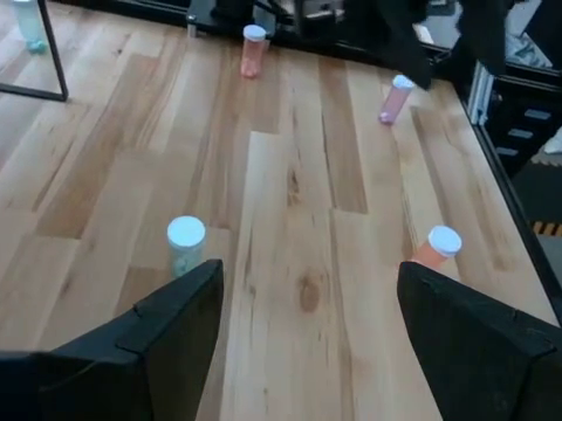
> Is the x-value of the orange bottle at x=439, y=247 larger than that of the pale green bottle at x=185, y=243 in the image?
yes
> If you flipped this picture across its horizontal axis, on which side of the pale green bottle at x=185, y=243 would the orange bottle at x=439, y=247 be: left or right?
right
